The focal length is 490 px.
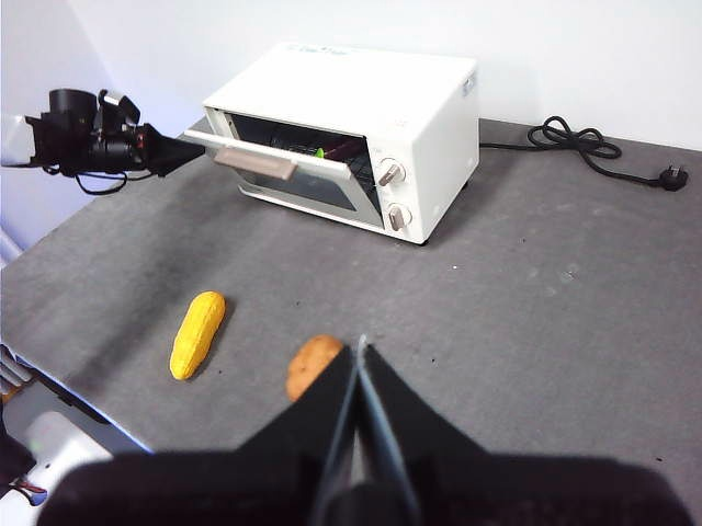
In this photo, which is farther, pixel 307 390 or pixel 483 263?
pixel 483 263

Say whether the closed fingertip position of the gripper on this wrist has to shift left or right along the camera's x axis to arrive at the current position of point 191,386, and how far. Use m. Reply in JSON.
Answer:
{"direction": "left", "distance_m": 0.219}

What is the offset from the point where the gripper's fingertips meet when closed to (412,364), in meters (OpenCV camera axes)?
(0.066, 0.101, 0.476)

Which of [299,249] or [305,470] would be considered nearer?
[305,470]

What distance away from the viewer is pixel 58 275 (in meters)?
0.842

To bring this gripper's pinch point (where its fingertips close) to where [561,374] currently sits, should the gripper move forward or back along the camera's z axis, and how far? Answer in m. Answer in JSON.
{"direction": "forward", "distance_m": 0.432}

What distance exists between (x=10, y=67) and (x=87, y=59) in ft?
0.701

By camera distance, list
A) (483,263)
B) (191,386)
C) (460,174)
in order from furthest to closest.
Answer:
(460,174) → (483,263) → (191,386)

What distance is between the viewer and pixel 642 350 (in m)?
0.567

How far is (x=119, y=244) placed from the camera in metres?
0.872

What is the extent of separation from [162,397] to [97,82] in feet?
4.156

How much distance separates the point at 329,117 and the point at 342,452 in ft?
1.974

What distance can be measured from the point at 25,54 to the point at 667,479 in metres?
1.678

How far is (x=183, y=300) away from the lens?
75.3 centimetres

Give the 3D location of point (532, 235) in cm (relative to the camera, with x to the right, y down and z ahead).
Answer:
(25.1, -3.8, 72.0)

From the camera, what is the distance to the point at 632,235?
0.686m

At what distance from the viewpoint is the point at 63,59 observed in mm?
1425

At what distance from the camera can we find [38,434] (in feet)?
2.077

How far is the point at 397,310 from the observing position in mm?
670

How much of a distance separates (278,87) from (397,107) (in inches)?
8.21

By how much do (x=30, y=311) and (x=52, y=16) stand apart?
1.002 meters

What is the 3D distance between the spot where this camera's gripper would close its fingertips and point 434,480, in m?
0.075

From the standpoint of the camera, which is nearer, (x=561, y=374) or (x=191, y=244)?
(x=561, y=374)

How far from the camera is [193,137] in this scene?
2.503 feet

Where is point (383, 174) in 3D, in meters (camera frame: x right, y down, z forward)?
(0.030, -0.112, 0.636)

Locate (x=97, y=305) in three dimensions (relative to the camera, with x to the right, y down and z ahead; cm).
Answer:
(-41.1, 6.9, 77.7)

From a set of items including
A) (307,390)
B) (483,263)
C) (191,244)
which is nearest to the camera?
(307,390)
